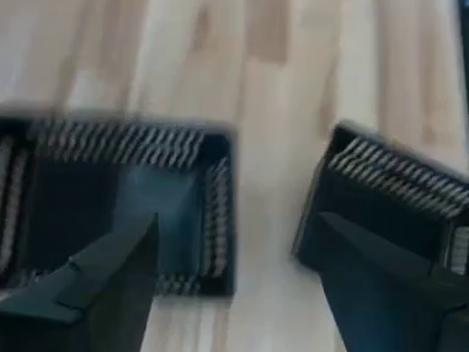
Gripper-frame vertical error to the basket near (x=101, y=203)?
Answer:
Down: 7.3 cm.
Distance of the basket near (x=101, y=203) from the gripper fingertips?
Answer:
20.4 cm.
